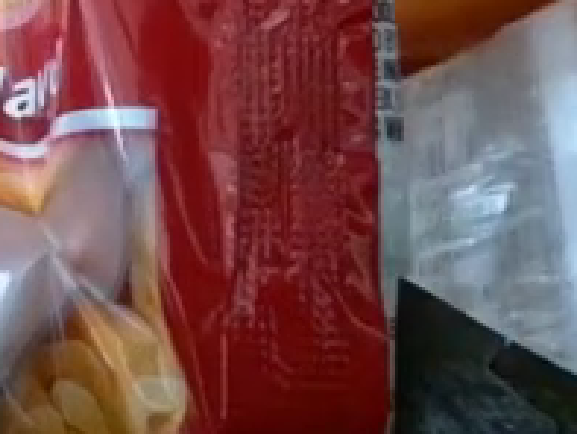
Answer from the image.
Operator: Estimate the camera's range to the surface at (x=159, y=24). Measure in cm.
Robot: Approximately 7.1 centimetres.
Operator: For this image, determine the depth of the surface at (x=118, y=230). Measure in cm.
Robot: 7.1 centimetres.
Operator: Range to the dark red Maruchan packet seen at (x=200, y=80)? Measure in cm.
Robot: Roughly 7.1 centimetres from the viewpoint.
